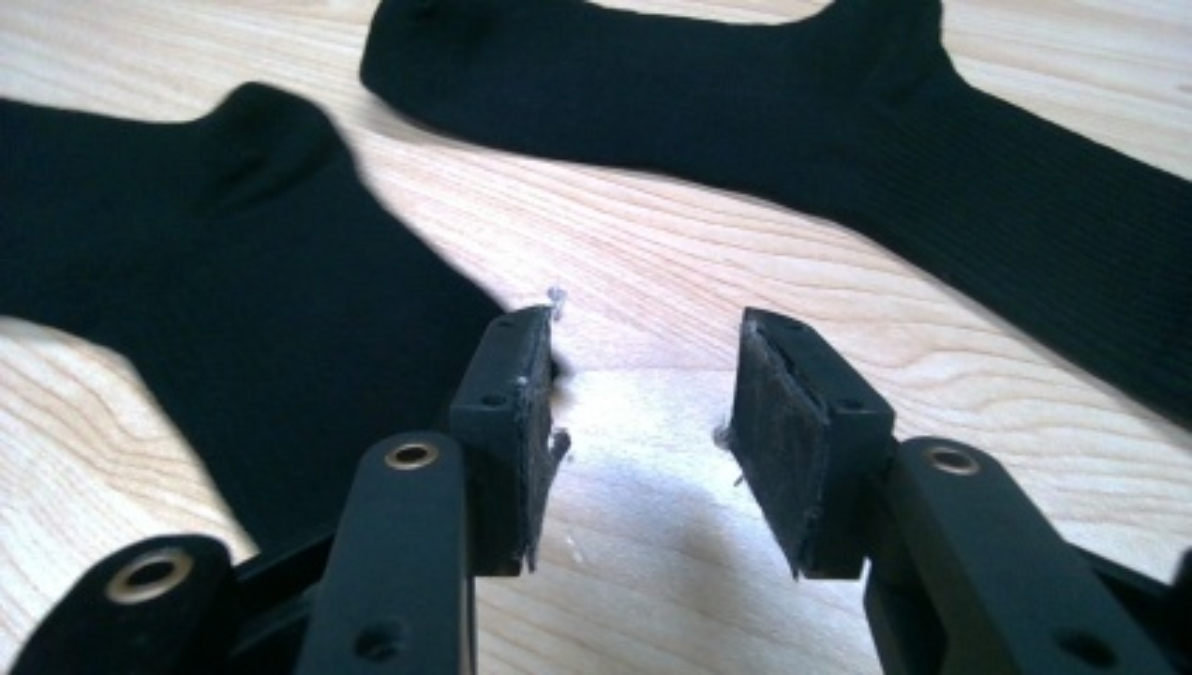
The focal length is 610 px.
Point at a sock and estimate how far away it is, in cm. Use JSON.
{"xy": [203, 248], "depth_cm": 16.8}
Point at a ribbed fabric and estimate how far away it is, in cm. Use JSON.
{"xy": [816, 113], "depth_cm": 18.6}
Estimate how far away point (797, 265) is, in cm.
15.9
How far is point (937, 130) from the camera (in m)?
0.18
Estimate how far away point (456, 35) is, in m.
0.20
